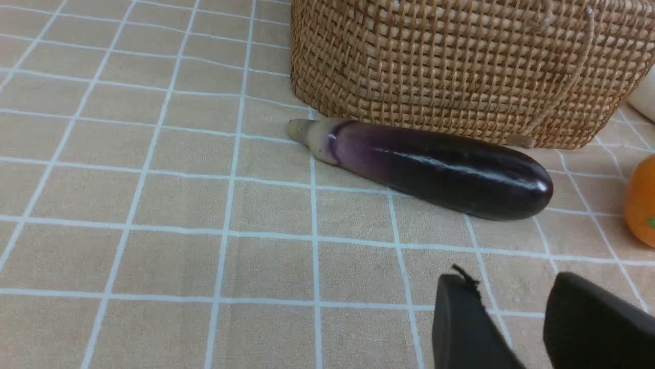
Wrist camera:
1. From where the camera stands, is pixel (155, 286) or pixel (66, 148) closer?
pixel (155, 286)
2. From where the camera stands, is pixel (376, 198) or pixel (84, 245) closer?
pixel (84, 245)
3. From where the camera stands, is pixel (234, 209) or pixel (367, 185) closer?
pixel (234, 209)
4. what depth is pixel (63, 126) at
28.0 centimetres
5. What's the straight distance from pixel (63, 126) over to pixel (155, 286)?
13.0 centimetres
